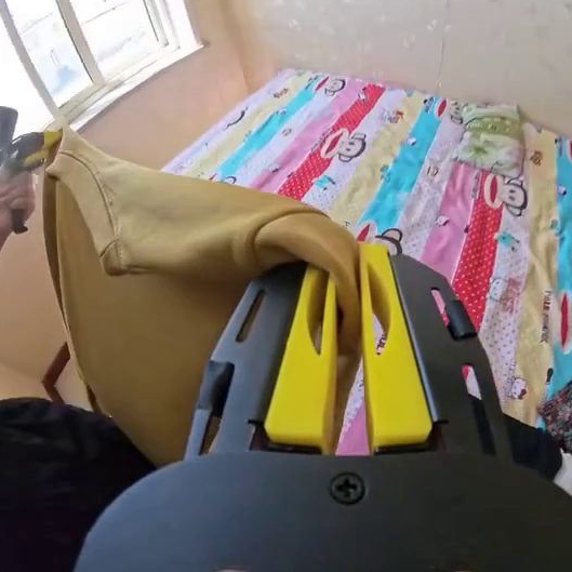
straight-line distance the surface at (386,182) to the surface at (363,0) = 85.7 centimeters
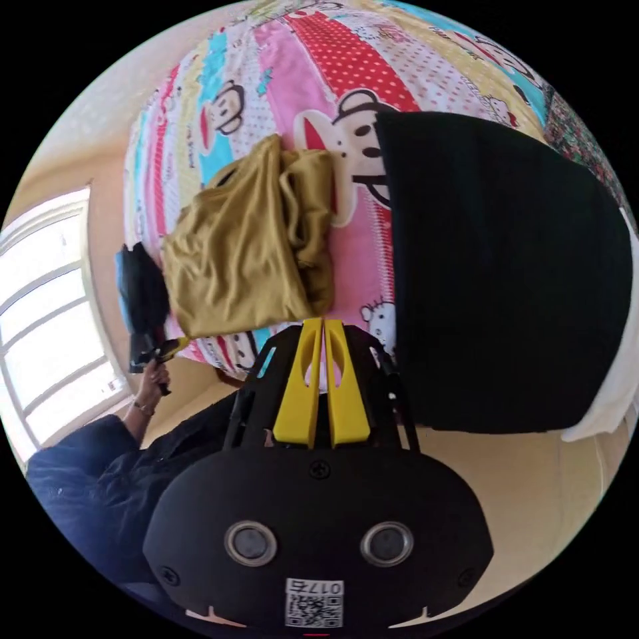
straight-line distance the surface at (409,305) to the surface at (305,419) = 12.8 centimeters
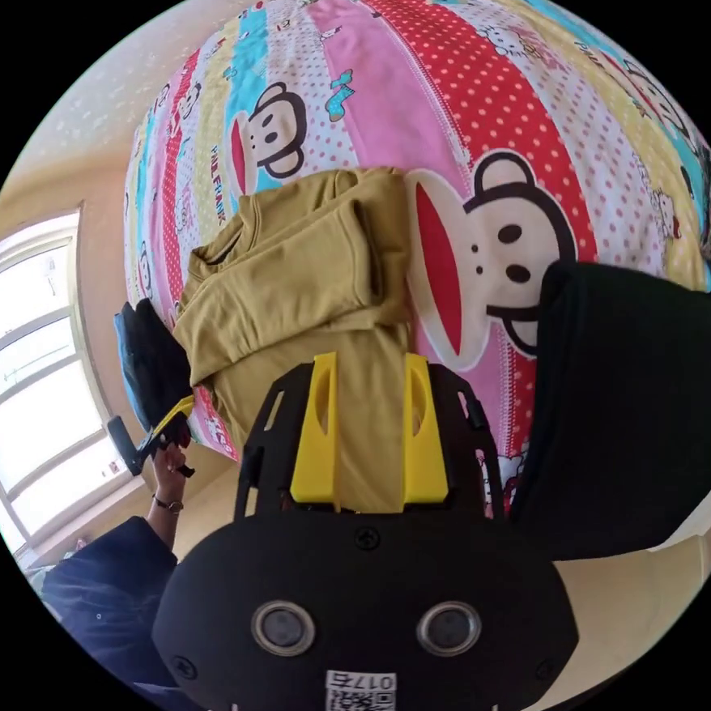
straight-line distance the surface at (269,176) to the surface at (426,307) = 25.9 centimeters
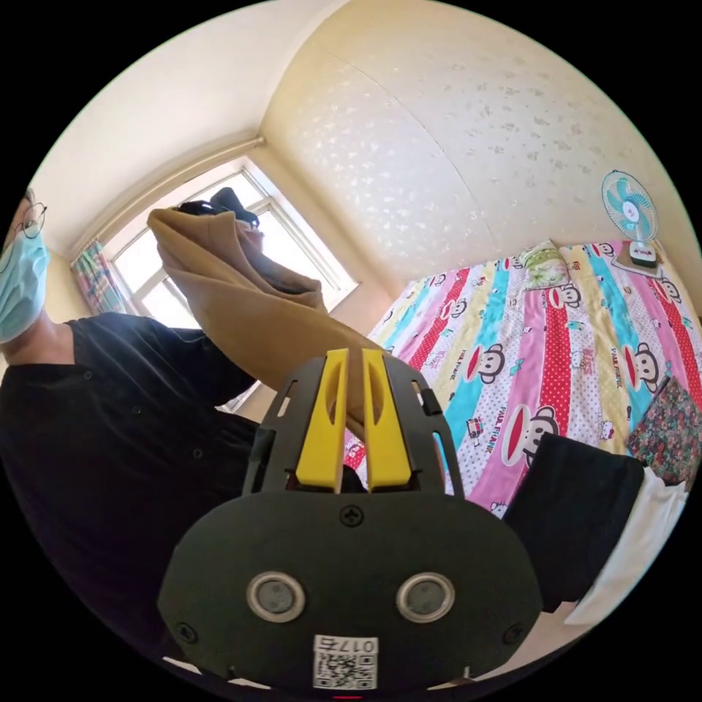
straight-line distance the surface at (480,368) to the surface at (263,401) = 147.7 centimeters
